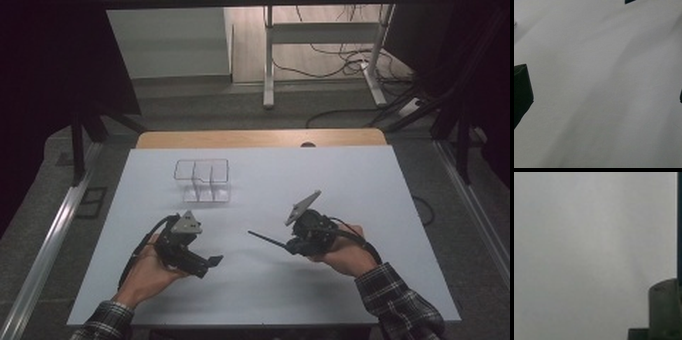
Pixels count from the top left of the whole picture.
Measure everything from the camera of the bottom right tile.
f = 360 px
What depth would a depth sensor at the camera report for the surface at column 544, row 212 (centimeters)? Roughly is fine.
about 19 centimeters
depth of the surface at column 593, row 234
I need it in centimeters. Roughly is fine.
about 18 centimeters
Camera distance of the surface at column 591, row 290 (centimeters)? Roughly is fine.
about 17 centimeters
